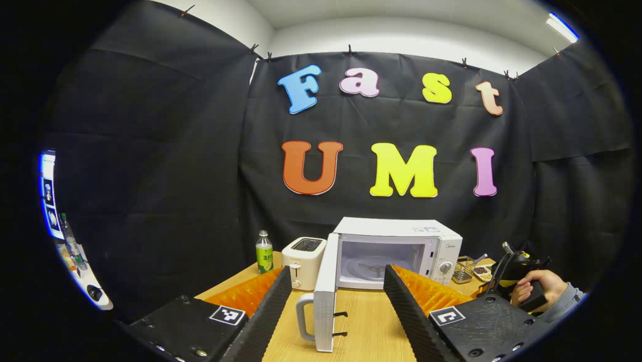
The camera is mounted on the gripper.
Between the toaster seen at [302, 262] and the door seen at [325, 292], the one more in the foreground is the door.
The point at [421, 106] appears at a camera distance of 91 centimeters.
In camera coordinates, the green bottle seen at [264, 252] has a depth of 63 centimeters.
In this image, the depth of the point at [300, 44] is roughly 110 centimeters.
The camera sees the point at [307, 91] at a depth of 103 centimeters.
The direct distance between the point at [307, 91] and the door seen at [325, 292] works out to 110 centimeters.
